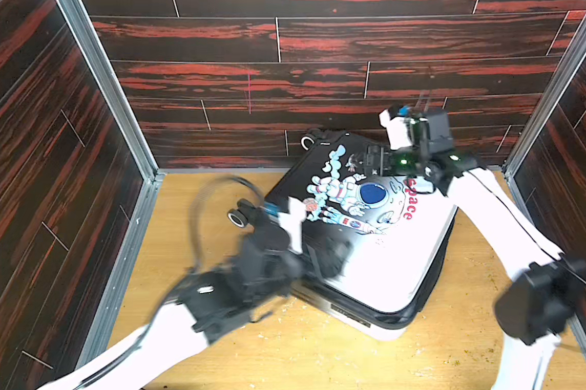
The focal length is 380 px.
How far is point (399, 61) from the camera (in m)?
0.953
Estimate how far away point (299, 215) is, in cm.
62.8
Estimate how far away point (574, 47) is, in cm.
91.9
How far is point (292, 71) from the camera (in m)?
0.967
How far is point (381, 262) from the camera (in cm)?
77.5
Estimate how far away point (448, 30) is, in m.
0.904
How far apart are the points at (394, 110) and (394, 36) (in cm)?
25.7
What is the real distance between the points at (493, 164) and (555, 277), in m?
0.797
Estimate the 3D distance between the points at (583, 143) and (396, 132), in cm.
52.2
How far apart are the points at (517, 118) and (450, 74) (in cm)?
28.7
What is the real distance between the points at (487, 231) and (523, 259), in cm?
7.3
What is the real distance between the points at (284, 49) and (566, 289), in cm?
76.8
